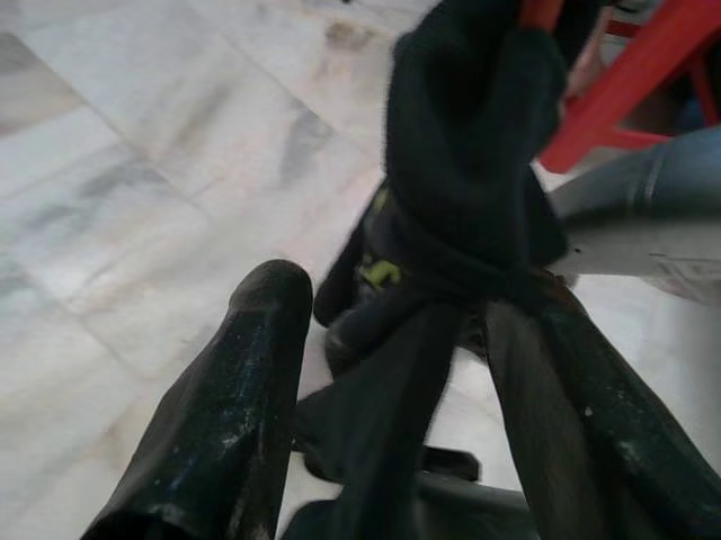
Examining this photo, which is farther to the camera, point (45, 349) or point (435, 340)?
point (45, 349)

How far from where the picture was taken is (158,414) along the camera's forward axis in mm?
63

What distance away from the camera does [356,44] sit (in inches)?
39.27

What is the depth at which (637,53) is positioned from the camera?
0.786m

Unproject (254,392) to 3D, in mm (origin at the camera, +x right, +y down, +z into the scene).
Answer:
(-14, 16, 60)

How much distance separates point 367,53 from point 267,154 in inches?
13.70

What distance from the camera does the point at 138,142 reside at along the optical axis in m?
0.837

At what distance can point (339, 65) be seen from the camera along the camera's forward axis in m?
0.970

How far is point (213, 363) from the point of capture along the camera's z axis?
6.3 cm

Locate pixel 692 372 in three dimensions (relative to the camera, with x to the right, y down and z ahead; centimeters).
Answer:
(64.2, 19.2, 86.9)

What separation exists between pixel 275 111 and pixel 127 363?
1.784 feet

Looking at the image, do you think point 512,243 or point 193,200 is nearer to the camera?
point 512,243

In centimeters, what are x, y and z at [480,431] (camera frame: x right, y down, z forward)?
(19.0, 25.1, 71.6)

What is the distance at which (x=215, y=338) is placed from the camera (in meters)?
0.071

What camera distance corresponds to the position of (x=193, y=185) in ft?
2.697

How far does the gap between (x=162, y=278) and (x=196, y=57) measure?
481mm

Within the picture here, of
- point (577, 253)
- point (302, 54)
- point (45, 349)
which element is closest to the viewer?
point (577, 253)

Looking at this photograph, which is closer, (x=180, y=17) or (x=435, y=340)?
(x=435, y=340)

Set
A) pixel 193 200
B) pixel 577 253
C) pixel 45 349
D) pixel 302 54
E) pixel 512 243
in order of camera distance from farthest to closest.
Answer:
pixel 302 54 > pixel 193 200 > pixel 45 349 > pixel 577 253 > pixel 512 243

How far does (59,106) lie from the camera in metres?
0.844

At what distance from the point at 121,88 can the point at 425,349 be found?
97.8cm

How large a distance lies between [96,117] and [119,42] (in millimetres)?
185

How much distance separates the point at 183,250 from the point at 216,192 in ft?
0.412
